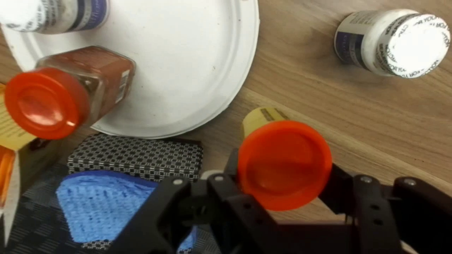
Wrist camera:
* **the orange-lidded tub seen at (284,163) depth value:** 139 mm
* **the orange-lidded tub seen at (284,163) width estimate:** 50 mm
